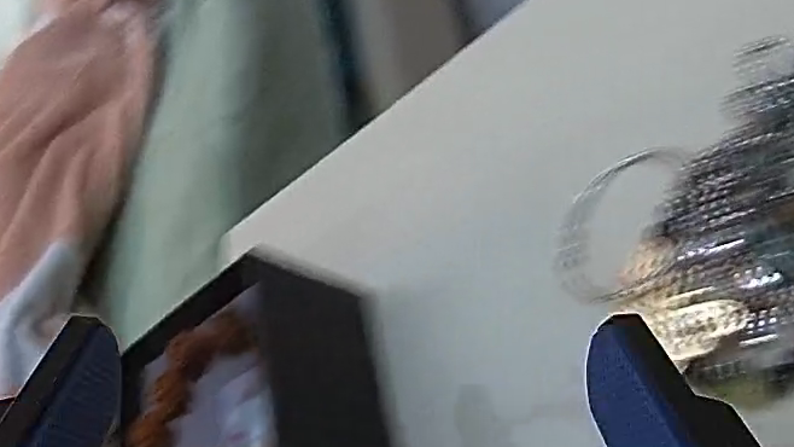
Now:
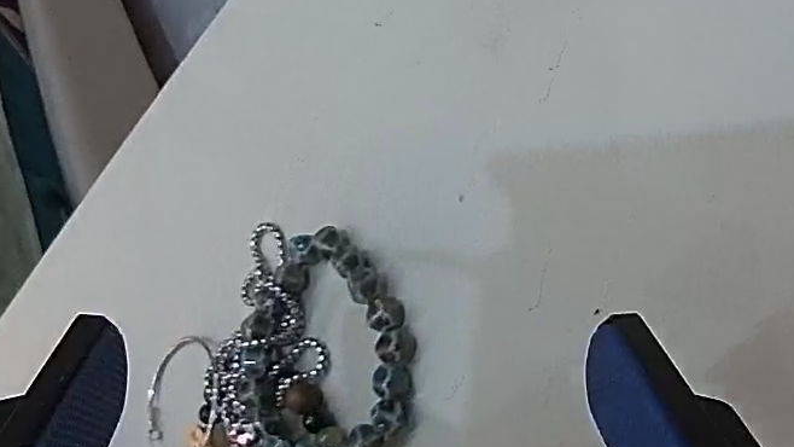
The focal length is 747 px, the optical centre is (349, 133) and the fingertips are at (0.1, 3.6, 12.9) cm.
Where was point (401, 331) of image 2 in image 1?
out of view
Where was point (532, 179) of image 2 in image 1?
out of view
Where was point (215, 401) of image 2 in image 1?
[680, 214]
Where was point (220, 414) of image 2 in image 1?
[689, 227]
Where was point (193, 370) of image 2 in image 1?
[644, 187]
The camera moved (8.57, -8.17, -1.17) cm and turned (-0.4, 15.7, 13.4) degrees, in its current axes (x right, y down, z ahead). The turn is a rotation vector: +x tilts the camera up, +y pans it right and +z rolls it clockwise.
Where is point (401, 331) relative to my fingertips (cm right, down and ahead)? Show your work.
Same point in image 1: out of view, so can't triangulate
Depth ~ 19.9 cm
Right of the camera = (x - centre x) * depth / focal length = (401 - 349) * 19.9 / 747 = 1.4 cm
Down from the camera = (y - centre y) * depth / focal length = (331 - 133) * 19.9 / 747 = 5.3 cm
Offset = (right, down, depth) - fingertips = (1.4, 5.3, 19.9) - (0.1, 3.6, 12.9) = (1.3, 1.7, 7.0) cm
Between the fingers? no
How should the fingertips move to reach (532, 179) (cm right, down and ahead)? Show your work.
Same point in image 1: out of view, so can't triangulate
Depth ~ 18.4 cm
Right of the camera = (x - centre x) * depth / focal length = (532 - 349) * 18.4 / 747 = 4.5 cm
Down from the camera = (y - centre y) * depth / focal length = (179 - 133) * 18.4 / 747 = 1.1 cm
Offset = (right, down, depth) - fingertips = (4.5, 1.1, 18.4) - (0.1, 3.6, 12.9) = (4.4, -2.5, 5.5) cm
Between the fingers? no
